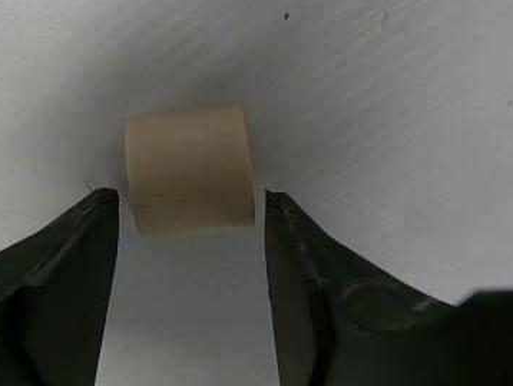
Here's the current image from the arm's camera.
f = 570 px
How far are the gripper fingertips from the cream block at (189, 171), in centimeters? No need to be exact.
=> 2cm in a straight line.
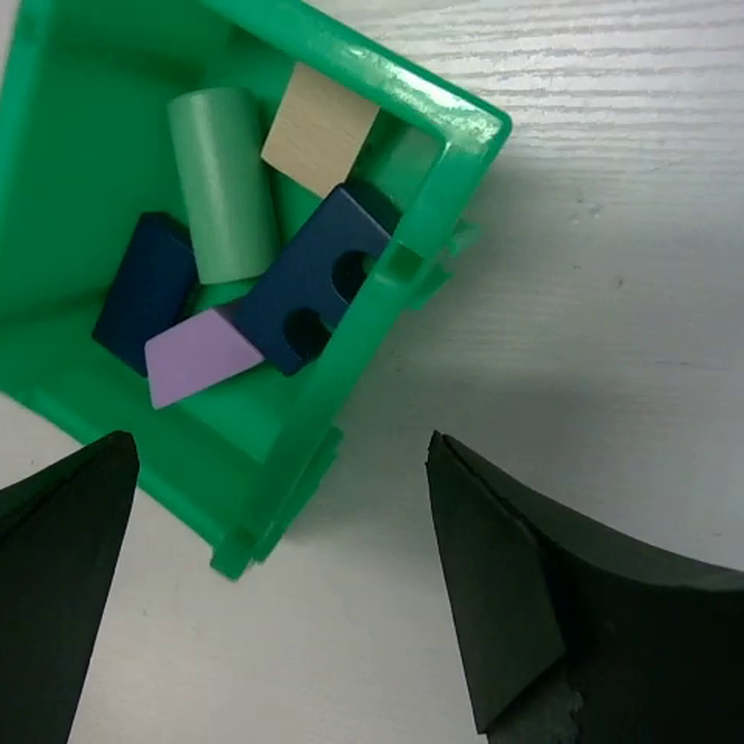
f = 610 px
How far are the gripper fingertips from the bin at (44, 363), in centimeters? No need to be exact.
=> 13cm in a straight line.
